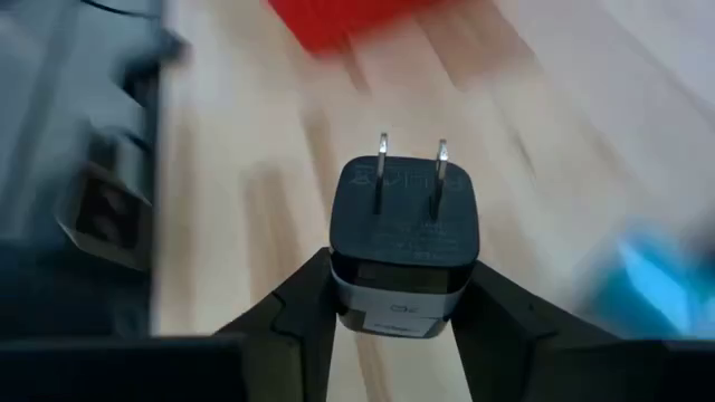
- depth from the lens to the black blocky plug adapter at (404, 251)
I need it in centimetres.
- 7.2 centimetres
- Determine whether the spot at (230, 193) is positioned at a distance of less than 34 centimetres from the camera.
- Yes
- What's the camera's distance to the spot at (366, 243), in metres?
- 0.074 metres
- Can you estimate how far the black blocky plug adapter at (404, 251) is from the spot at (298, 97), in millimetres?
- 176 millimetres
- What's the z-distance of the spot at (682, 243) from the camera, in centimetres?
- 13.5 centimetres
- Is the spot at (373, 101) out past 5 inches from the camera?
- Yes
